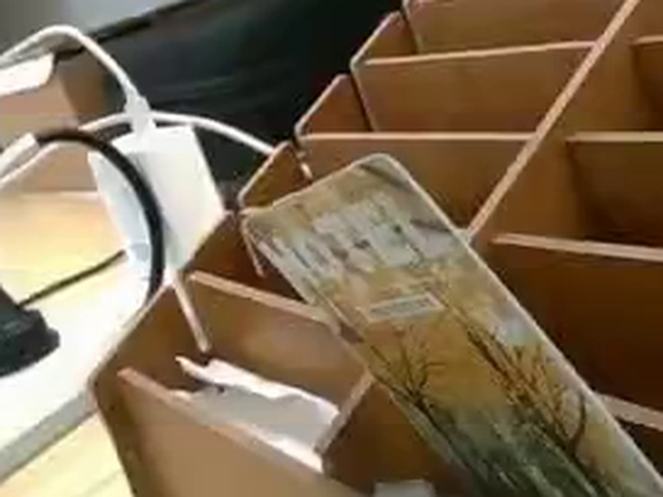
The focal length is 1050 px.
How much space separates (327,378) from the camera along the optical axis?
0.215 meters

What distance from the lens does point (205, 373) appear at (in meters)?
0.248

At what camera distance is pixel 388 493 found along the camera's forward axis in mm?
178

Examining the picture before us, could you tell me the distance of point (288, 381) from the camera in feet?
0.757

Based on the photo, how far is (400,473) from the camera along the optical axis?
0.180 meters

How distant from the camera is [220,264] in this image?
0.870 ft

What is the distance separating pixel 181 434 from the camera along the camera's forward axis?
0.221 m

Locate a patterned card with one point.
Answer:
(496, 403)
